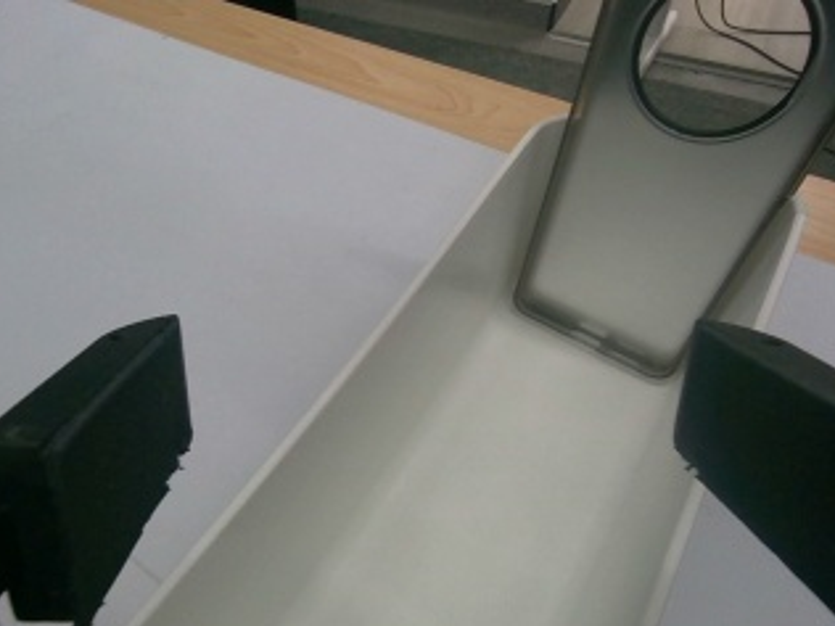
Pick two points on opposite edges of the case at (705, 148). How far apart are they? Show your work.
Real size ≈ 8.1 cm
Opposite edges: (585, 76), (787, 197)
Apparent size = sqrt((787 - 585)^2 + (197 - 76)^2) = 235 px
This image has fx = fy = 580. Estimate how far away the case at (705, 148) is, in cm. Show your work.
Distance = focal length * real size / apparent size = 580 * 8.1 / 235 = 20.0 cm
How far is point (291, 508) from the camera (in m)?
0.174
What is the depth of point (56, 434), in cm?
6.1
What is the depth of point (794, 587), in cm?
21.2
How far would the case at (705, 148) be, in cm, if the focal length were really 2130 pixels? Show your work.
Distance = focal length * real size / apparent size = 2130 * 8.1 / 235 = 73.4 cm
